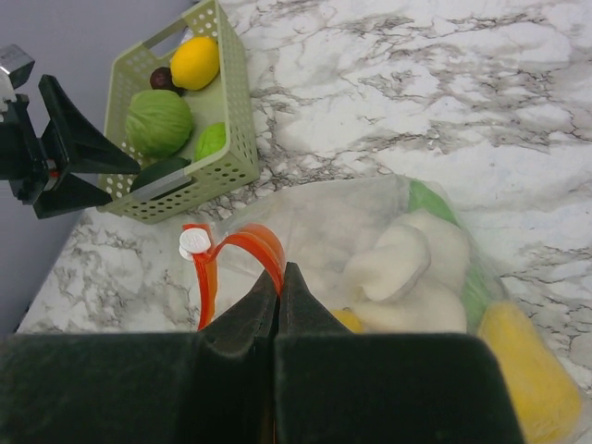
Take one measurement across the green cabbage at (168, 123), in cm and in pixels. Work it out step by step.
Physical size ~ 9.0 cm
Edge pixels: (125, 123), (192, 123)
Size in the image = 192 - 125 = 67 px
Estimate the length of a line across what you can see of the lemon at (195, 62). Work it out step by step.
Physical size ~ 7.4 cm
Edge pixels: (195, 38), (195, 90)
Size in the image = 90 - 38 = 52 px
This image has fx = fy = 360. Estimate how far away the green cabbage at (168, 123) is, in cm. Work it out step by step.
Depth = focal length * physical size / size in the image = 360 * 9.0 / 67 = 48.4 cm
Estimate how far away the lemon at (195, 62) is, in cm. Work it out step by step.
Depth = focal length * physical size / size in the image = 360 * 7.4 / 52 = 51.2 cm
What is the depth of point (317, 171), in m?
0.434
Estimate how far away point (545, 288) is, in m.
0.293
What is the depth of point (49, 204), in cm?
40.5
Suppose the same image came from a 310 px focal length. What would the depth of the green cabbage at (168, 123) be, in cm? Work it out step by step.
Depth = focal length * physical size / size in the image = 310 * 9.0 / 67 = 41.6 cm
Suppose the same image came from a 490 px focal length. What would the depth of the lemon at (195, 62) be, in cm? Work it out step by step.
Depth = focal length * physical size / size in the image = 490 * 7.4 / 52 = 69.7 cm
